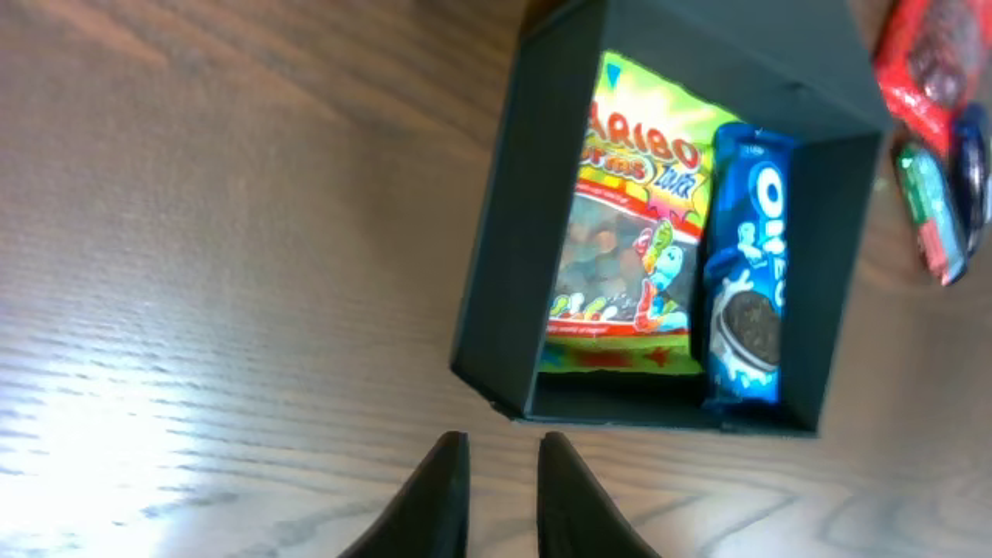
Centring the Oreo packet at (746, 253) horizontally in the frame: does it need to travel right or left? left
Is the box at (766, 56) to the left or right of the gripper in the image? right
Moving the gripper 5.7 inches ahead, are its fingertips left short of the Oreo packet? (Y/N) Y
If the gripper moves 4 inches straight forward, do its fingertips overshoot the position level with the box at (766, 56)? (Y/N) N
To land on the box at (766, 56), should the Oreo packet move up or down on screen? up
